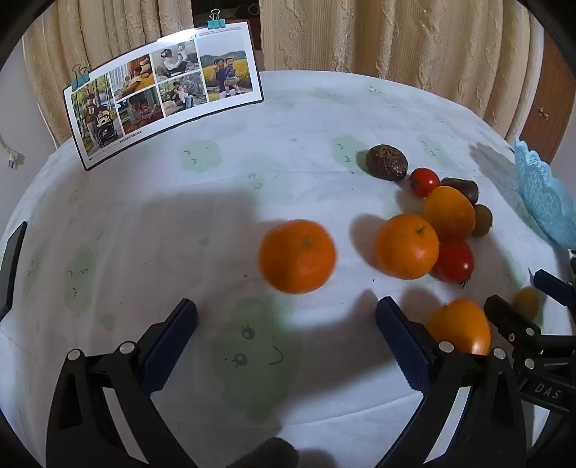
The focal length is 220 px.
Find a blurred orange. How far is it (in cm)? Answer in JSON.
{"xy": [297, 256], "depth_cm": 9.8}
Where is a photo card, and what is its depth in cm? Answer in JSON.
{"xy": [162, 94], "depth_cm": 22.2}
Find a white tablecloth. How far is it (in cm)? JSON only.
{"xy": [252, 151], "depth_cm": 20.2}
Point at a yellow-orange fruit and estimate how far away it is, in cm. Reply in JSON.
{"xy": [448, 212], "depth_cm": 12.4}
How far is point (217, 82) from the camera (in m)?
0.247
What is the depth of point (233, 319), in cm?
11.0
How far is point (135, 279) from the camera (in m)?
0.122
